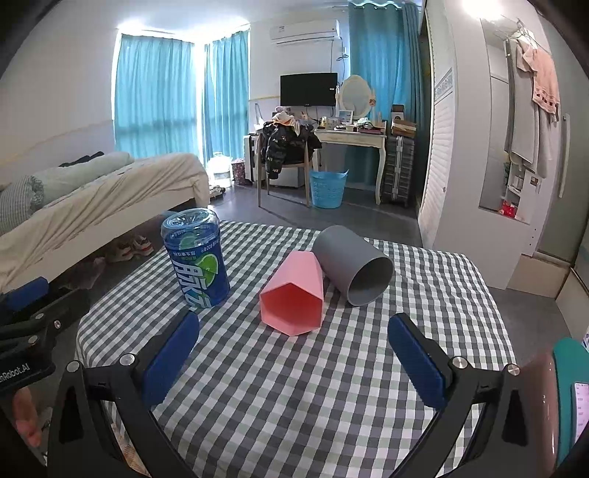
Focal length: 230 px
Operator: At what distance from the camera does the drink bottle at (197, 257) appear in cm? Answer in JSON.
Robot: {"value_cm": 23.1}
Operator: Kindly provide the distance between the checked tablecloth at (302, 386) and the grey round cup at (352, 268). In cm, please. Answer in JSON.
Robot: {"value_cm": 13.4}
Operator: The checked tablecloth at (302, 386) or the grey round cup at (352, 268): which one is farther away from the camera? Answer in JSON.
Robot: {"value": "grey round cup"}
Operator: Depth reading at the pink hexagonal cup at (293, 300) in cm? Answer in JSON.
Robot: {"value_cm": 21.6}
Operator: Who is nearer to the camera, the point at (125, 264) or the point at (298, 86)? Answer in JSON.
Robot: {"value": "point at (125, 264)"}
